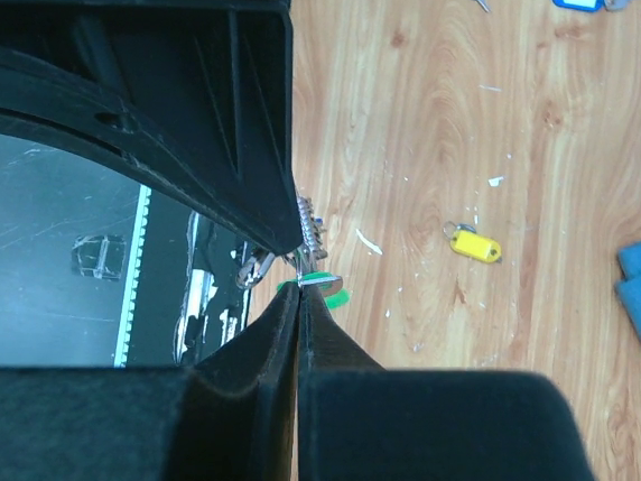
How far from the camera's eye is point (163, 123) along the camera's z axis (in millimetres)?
111

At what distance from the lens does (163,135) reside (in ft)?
0.34

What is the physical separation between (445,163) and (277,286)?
20.7 cm

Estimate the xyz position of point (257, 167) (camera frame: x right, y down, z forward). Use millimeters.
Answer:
(-20, -23, 140)

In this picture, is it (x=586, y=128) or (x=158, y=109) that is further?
(x=586, y=128)

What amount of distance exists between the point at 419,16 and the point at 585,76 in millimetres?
175

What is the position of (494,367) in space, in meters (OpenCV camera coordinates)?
(0.167, 0.121, 0.417)

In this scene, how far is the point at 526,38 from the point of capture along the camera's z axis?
1.420ft

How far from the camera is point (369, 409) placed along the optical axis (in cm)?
3.2

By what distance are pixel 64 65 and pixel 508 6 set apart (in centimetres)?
46.7

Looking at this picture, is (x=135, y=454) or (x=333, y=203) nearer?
(x=135, y=454)

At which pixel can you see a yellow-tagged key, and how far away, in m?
(474, 244), 0.417 m

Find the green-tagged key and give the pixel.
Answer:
(325, 280)

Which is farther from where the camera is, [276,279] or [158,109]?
[276,279]

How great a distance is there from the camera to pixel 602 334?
41.0cm

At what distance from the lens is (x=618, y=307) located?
0.41m

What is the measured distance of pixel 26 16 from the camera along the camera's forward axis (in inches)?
3.12

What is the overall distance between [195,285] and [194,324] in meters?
0.04

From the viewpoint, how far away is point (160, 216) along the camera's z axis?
45.0 cm
